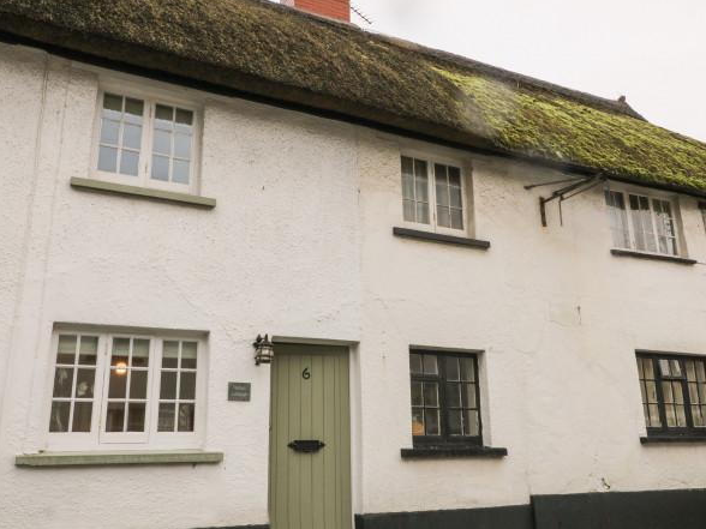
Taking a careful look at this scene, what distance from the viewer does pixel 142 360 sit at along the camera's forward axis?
632 cm

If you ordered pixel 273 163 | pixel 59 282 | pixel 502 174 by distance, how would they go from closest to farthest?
pixel 59 282, pixel 273 163, pixel 502 174

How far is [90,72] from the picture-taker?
6579mm

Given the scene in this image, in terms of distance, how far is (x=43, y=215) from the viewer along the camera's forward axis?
19.8 feet

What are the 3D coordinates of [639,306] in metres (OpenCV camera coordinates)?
(4.09, 0.60, 9.23)

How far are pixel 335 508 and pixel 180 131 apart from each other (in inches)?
173

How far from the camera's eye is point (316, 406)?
7.10 metres

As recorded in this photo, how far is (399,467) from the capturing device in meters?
7.09

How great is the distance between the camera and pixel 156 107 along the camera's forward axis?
700 cm

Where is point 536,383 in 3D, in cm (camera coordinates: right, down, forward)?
(232, 150, 818)

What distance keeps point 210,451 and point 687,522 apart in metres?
6.49

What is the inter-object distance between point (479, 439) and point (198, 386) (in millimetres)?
3446

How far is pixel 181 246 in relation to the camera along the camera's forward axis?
6569 mm

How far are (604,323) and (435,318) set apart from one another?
2.71 meters

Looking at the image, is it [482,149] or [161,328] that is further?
[482,149]

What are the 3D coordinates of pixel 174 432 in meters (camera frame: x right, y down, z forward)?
(-1.73, 1.63, 6.28)

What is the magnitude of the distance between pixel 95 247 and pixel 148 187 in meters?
0.86

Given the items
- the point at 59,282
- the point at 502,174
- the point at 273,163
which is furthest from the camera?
the point at 502,174

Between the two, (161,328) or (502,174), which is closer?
(161,328)

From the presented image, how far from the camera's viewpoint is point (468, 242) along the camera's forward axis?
817 centimetres

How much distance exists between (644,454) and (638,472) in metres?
0.26

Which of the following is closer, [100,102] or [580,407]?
[100,102]

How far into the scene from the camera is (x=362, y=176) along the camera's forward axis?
7.83 meters
